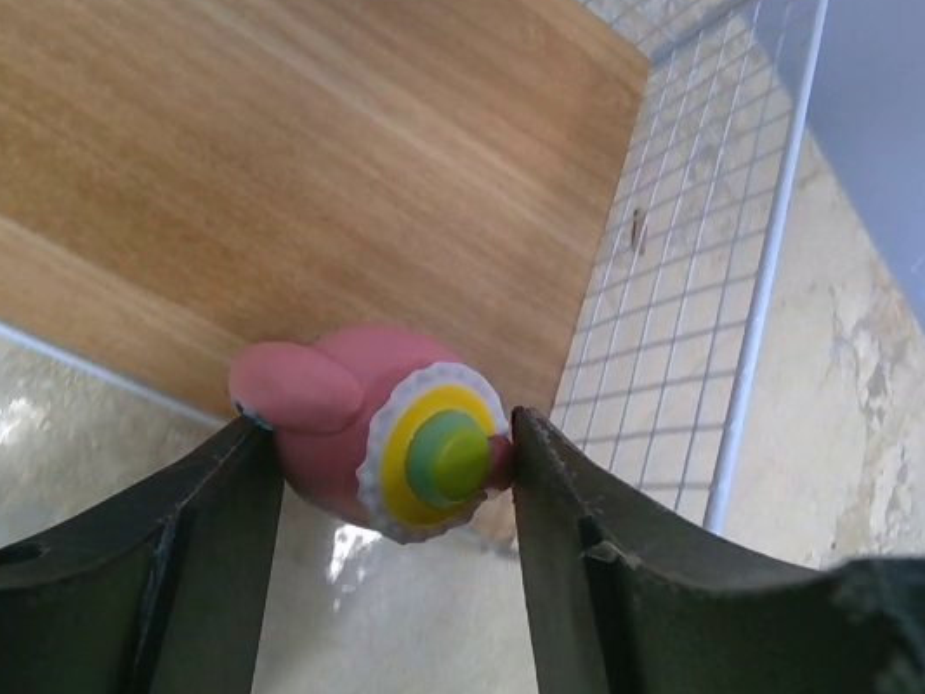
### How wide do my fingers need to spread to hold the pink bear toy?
About 1.6 in.

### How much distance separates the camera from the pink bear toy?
About 4.6 in.

